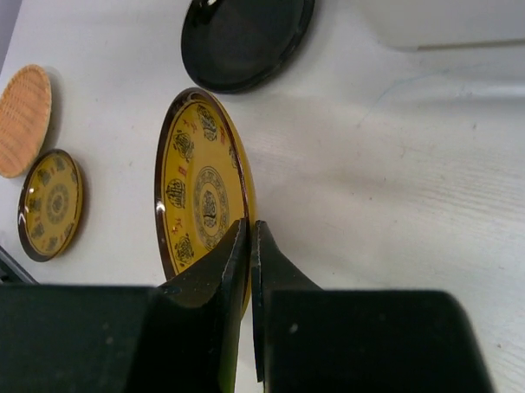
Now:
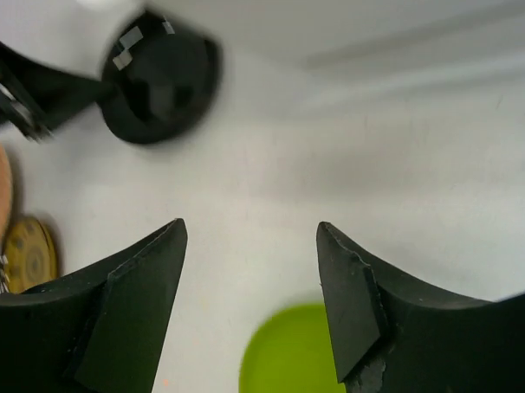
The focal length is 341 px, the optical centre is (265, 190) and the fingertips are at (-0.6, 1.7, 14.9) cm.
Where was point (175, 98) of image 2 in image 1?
[258, 45]
